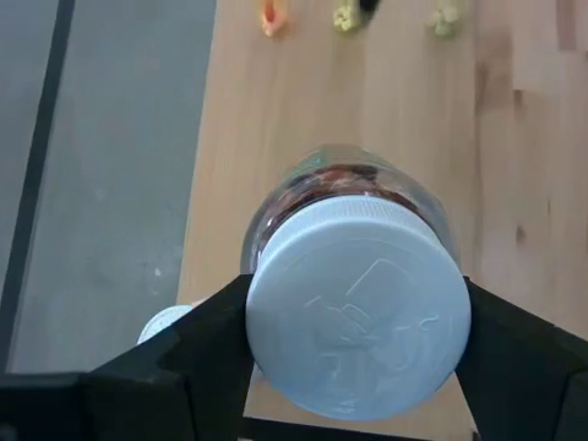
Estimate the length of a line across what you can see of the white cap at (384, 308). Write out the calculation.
Physical span: about 4.7 cm
Opposite edges: (248, 308), (469, 308)
Span in the image = 469 - 248 = 221 px
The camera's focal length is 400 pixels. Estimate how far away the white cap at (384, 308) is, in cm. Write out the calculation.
Depth = focal length * physical span / span in the image = 400 * 4.7 / 221 = 8.5 cm
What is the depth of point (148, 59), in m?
1.464
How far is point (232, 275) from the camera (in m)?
0.271
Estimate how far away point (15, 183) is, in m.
1.453
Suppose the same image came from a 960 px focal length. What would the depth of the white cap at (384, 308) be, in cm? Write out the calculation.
Depth = focal length * physical span / span in the image = 960 * 4.7 / 221 = 20.4 cm
